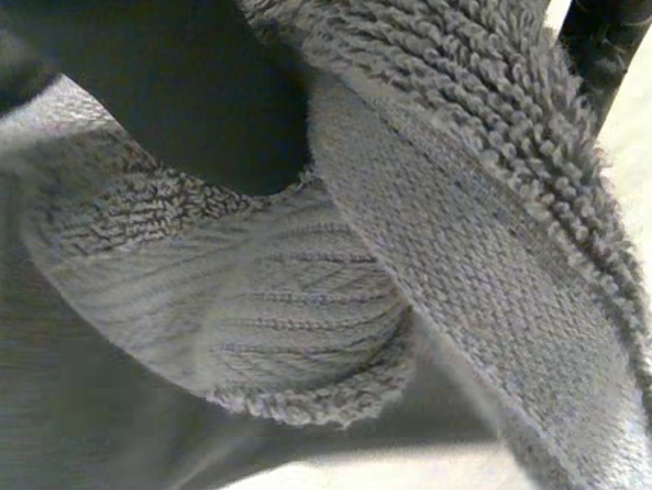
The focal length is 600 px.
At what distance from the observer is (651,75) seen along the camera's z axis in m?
0.515

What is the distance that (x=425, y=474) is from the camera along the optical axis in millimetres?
576

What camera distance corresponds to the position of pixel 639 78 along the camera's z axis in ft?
1.703

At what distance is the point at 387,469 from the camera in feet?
1.935
